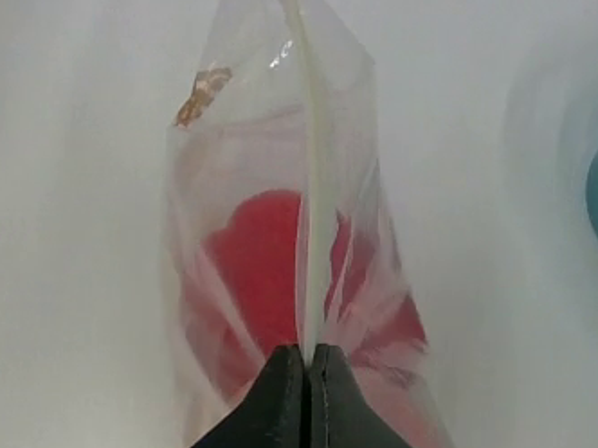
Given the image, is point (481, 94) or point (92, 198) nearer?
point (92, 198)

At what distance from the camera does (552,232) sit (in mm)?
422

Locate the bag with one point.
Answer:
[312, 112]

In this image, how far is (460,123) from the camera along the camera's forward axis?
1.422 feet

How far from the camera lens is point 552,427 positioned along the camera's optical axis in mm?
389

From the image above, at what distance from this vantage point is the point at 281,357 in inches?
5.33

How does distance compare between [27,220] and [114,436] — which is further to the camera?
[27,220]

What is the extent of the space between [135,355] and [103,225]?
7.3 centimetres

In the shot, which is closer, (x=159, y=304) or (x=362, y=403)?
(x=362, y=403)

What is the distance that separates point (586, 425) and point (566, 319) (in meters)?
0.06

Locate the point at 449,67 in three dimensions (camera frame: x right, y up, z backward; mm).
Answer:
(93, 96, -443)

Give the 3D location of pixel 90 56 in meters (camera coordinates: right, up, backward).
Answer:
(-0.119, 0.095, -0.410)

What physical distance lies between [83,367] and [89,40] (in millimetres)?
188

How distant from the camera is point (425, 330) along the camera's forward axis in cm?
39.4

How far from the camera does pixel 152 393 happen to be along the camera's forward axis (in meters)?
0.36

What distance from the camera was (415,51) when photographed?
44.3cm

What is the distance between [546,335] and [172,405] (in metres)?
0.22

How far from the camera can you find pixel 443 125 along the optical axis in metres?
0.43
